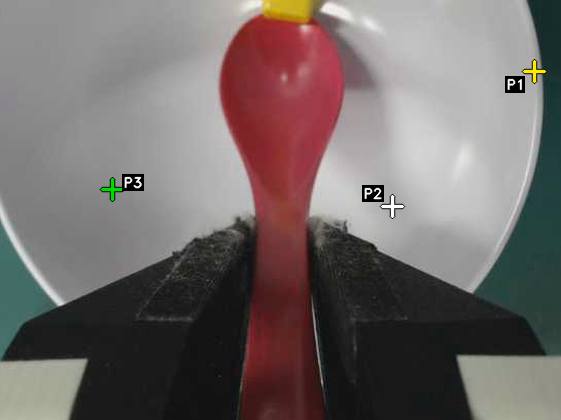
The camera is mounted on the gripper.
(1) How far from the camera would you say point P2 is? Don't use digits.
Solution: Twenty-two centimetres
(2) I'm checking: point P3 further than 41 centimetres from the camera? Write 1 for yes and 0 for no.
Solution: 0
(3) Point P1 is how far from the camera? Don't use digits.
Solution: Sixteen centimetres
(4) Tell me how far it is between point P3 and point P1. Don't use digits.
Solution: Fourteen centimetres
